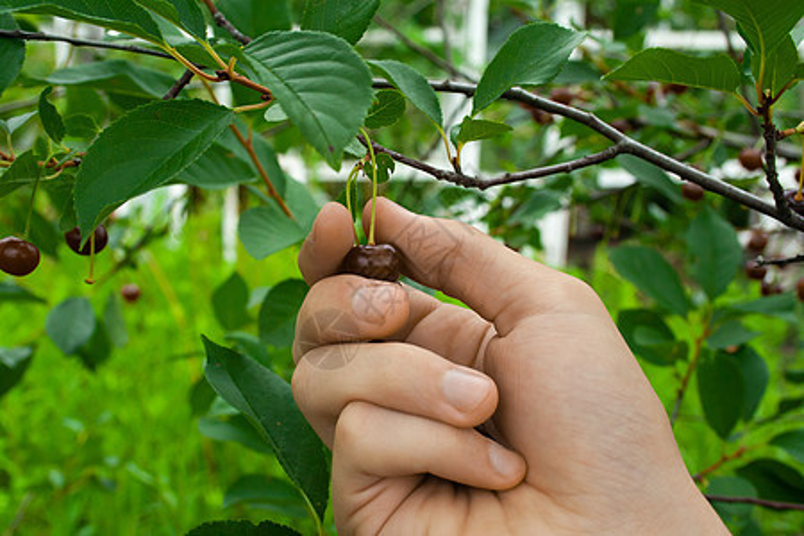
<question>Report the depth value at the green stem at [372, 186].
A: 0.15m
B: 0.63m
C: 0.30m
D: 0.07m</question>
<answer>C</answer>
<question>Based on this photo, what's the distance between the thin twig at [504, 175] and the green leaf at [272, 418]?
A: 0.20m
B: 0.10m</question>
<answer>B</answer>
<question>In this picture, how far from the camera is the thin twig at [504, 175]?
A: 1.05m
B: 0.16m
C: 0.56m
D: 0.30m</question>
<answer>D</answer>
